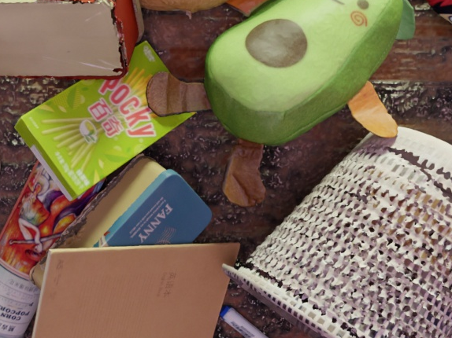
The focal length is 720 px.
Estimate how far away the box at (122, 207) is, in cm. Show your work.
Edge pixels: (71, 223), (210, 222)
Actual span ≈ 13.3 cm
Span in pixels = √((210 - 71)² + (223 - 222)²) = 139 px
Distance from the camera = focal length · actual span / span in pixels = 720 · 13.3 / 139 = 68.9 cm
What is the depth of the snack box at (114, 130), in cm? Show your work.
Edge pixels: (39, 162), (168, 69)
Actual span ≈ 14.6 cm
Span in pixels = √((168 - 39)² + (162 - 69)²) = 159 px
Distance from the camera = focal length · actual span / span in pixels = 720 · 14.6 / 159 = 66.1 cm
